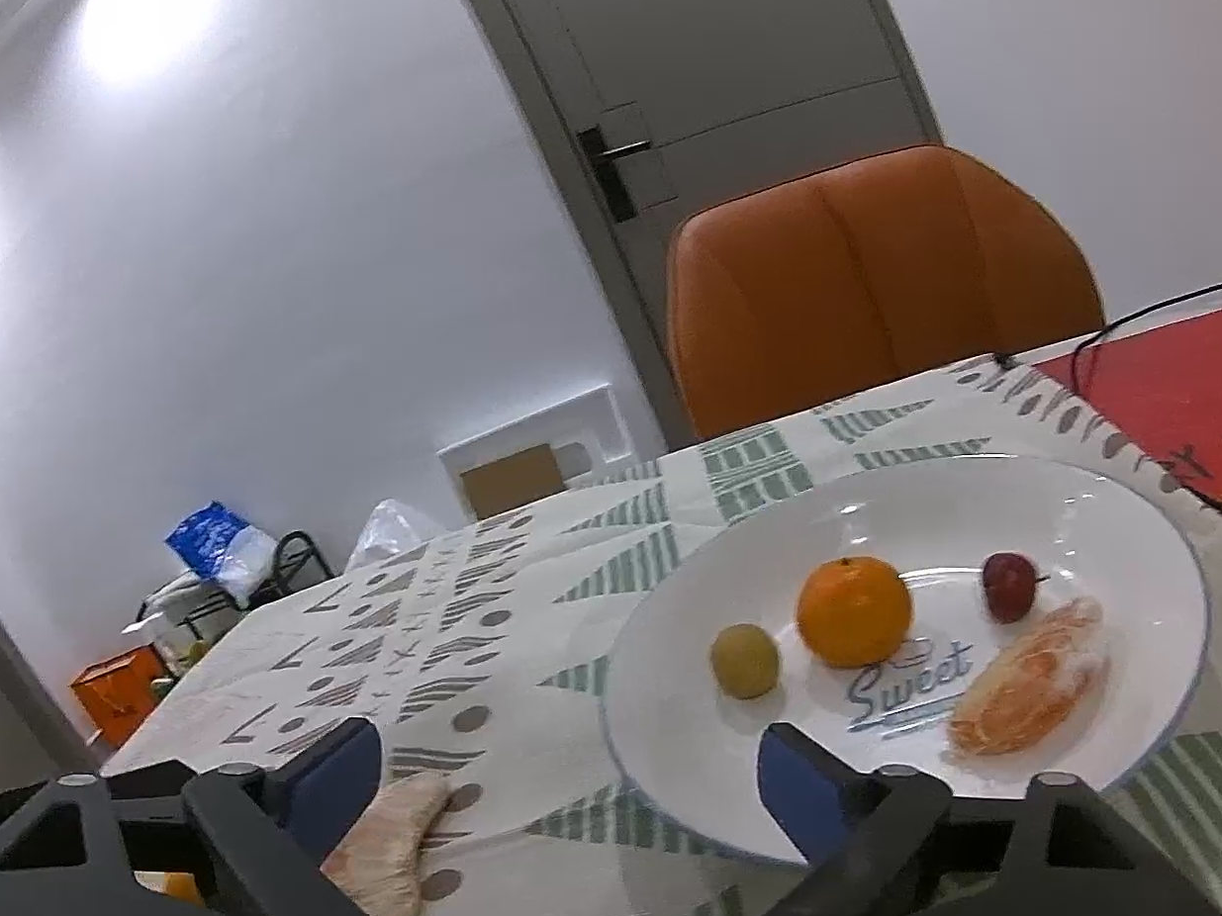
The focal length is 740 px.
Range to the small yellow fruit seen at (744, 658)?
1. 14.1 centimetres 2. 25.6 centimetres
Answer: 2. 25.6 centimetres
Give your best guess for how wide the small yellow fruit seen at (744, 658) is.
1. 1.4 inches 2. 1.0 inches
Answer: 2. 1.0 inches
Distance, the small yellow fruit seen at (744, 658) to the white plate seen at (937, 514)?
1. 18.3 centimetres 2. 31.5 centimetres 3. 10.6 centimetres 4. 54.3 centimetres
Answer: 3. 10.6 centimetres
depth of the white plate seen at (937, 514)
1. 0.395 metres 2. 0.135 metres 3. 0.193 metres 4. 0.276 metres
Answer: 4. 0.276 metres
